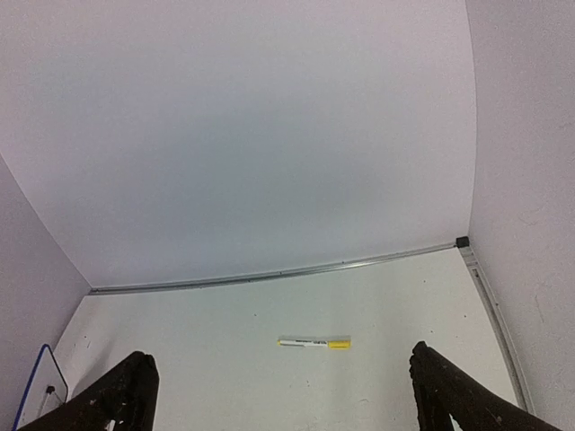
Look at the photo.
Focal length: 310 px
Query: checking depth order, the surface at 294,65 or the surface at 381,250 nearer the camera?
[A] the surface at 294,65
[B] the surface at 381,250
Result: [A]
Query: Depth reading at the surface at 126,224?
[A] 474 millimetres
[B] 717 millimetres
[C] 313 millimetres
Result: [B]
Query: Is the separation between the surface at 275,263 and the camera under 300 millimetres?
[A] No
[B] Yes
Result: [A]
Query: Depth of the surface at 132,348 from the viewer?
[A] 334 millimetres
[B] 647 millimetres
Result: [B]
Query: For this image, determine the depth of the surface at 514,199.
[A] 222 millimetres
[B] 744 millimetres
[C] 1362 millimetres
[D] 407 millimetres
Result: [D]
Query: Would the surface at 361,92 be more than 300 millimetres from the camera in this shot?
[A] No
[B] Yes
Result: [B]
